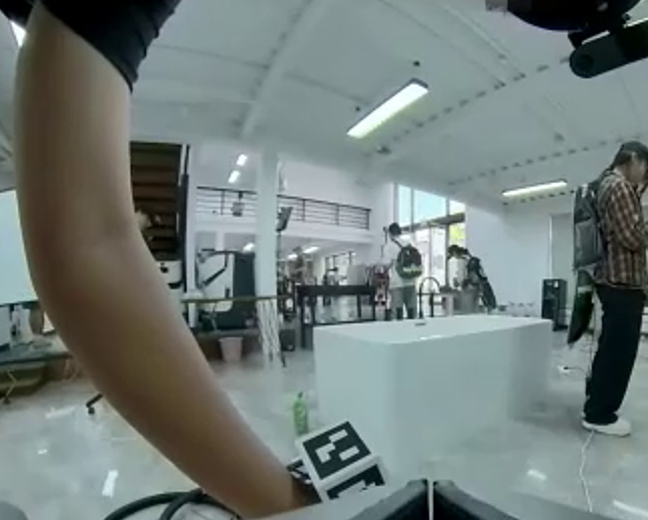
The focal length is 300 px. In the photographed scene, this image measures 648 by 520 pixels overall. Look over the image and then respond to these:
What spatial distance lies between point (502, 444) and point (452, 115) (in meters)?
3.41

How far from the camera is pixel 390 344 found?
1093mm

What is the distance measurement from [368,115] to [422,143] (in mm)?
1027

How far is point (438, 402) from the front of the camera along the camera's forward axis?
1.14 metres

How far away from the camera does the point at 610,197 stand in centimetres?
103.2

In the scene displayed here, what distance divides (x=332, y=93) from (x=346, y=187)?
217.5 cm

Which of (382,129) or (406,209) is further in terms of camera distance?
(406,209)

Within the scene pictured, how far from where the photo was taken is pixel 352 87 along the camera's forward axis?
3176 millimetres

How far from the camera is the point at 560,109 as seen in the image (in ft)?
8.89

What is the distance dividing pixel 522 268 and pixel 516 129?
2.15 metres

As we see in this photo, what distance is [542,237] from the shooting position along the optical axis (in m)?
4.01

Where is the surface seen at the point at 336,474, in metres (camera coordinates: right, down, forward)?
(-0.001, 0.180, 0.223)

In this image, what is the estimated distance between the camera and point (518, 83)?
246.7 centimetres

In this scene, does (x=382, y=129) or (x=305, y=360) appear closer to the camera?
(x=305, y=360)

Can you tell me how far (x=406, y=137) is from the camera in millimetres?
3944

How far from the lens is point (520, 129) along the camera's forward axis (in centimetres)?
332.6

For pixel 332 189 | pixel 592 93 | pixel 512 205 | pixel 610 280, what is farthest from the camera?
pixel 332 189

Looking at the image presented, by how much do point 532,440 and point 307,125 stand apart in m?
4.12

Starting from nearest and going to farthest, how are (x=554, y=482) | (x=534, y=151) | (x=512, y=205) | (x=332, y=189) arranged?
(x=554, y=482) < (x=534, y=151) < (x=512, y=205) < (x=332, y=189)

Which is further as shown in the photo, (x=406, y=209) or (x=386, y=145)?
(x=406, y=209)

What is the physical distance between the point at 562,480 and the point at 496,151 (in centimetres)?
444.1

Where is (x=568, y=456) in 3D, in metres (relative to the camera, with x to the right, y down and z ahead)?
(1.038, 0.850, 0.847)

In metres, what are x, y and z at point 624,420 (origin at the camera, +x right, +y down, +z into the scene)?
(1.545, 0.797, 0.913)
